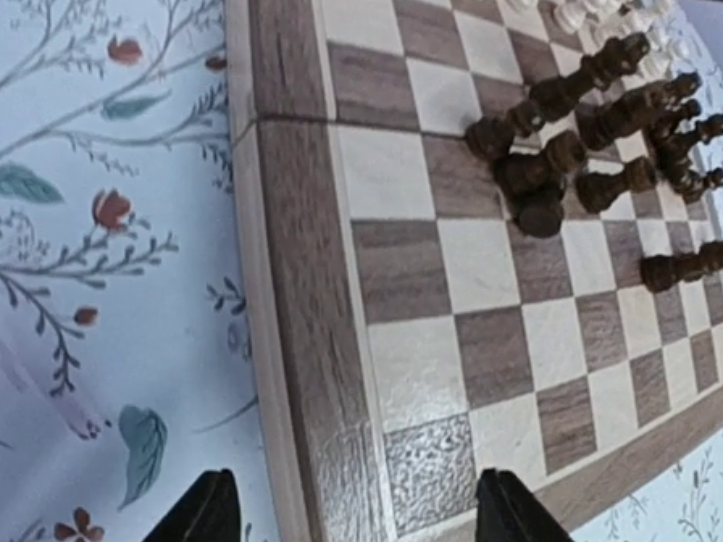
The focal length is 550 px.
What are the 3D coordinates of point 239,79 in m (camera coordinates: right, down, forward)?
(-0.036, -0.056, 0.154)

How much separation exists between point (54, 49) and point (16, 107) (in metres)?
0.023

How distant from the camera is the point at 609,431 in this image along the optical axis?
19.1cm

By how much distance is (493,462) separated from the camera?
15.9 centimetres

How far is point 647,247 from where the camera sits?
0.234 metres

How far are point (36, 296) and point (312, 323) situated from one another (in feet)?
0.241

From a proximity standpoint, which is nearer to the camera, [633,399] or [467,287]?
[467,287]

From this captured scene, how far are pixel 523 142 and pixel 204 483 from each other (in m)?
0.163

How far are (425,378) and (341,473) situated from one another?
0.037 m

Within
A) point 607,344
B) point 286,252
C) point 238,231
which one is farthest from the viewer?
point 607,344

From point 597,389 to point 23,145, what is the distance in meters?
0.208

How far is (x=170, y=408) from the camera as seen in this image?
0.140m

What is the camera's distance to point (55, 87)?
139 millimetres

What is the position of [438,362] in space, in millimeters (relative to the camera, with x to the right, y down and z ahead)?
(22, 26, 156)

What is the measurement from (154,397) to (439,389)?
79 mm

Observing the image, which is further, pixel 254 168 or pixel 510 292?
pixel 510 292

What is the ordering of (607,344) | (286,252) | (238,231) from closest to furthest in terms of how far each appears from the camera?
(286,252)
(238,231)
(607,344)

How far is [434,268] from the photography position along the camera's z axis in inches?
6.41

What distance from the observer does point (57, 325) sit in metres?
0.129

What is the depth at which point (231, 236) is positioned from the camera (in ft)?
0.523

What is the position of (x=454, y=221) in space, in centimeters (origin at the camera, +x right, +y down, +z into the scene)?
(2.9, -1.5, 17.1)

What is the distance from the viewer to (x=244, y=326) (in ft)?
0.511
